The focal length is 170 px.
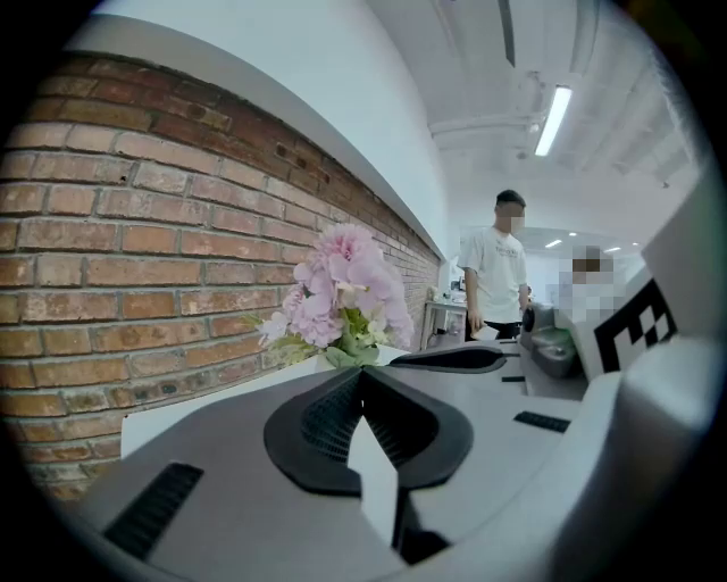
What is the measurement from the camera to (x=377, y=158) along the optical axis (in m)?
0.546

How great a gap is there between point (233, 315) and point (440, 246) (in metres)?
2.201

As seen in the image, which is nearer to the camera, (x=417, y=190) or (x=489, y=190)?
(x=417, y=190)

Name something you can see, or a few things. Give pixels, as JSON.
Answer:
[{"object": "flowers", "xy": [341, 283]}]

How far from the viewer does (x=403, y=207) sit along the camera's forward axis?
2.860 ft

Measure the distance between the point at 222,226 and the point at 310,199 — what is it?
0.923 feet

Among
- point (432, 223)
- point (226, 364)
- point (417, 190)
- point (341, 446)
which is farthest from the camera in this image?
point (432, 223)

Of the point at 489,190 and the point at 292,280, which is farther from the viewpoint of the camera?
the point at 489,190

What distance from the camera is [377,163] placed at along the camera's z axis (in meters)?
0.550

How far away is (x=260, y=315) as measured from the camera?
395 millimetres

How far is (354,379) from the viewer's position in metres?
0.095

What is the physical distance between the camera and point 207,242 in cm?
27.4

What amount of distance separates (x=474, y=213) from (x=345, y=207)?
134.87 inches

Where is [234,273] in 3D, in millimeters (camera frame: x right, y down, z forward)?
(-286, -32, 333)

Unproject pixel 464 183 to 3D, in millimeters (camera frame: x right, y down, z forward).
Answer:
(2027, -2078, 2814)

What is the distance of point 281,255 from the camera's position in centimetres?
43.3

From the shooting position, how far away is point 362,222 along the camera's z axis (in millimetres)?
752

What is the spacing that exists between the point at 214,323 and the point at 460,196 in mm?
3975
